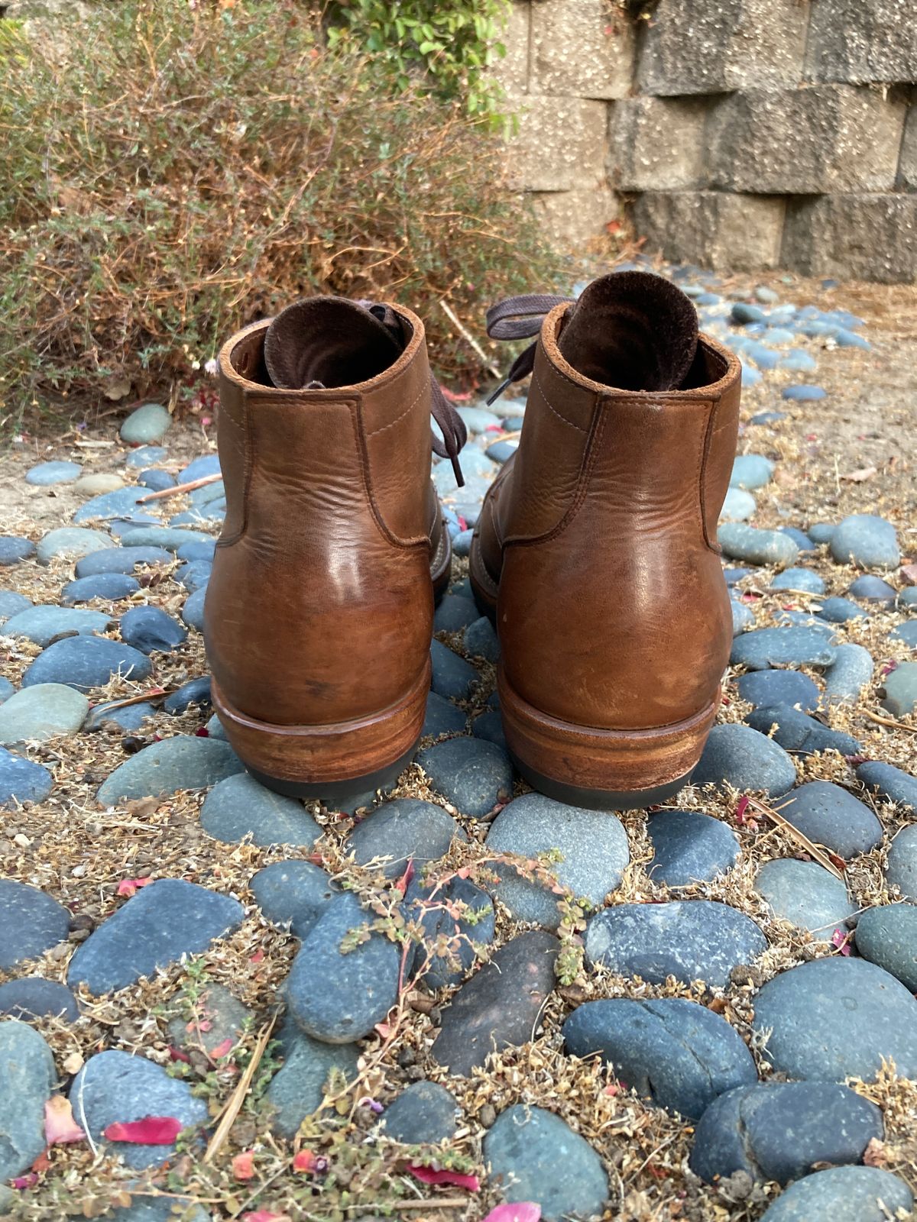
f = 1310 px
The true width of the pair of brown leather boot at (532, 555) is 20.6 centimetres.
The true width of the brown shoelace at (438, 399) is 0.6 centimetres.
The true width of the brown leather boot at (610, 544) is 9.7 centimetres.
In the real scene, the pair of brown leather boot at (532, 555) and the brown leather boot at (610, 544) are separated by 3.9 centimetres, point to point.
The object referred to as the smooth round stone at (664, 1049) is roughly 6.9 centimetres long.
Lengthwise, the boot heel at (601, 755) comes in at around 7.7 centimetres.
